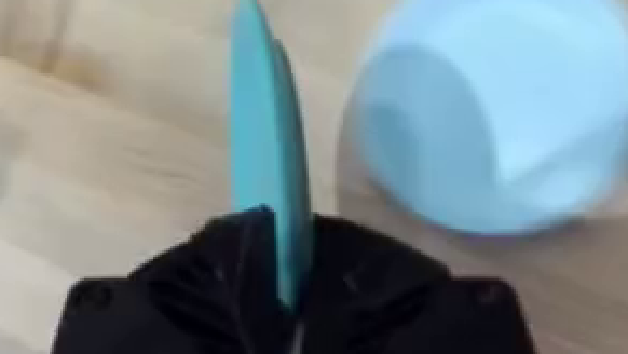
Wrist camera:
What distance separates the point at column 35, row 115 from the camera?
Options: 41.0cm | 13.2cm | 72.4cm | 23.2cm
41.0cm
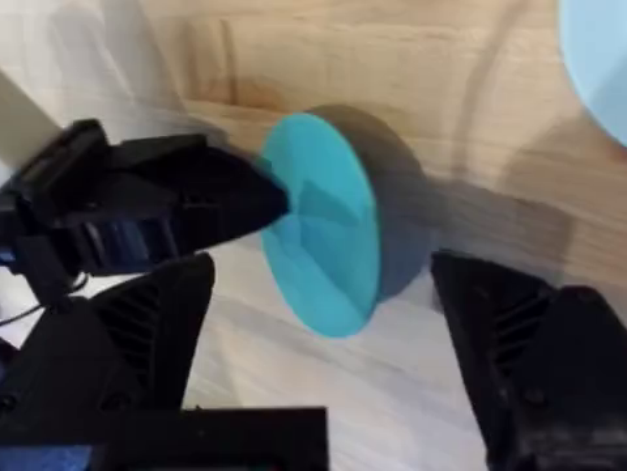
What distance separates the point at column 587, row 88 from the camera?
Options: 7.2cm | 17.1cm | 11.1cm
17.1cm
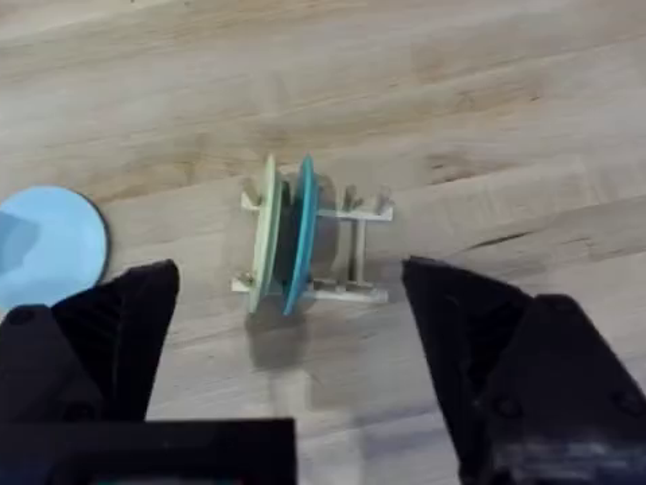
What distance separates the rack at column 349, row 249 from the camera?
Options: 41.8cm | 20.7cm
41.8cm
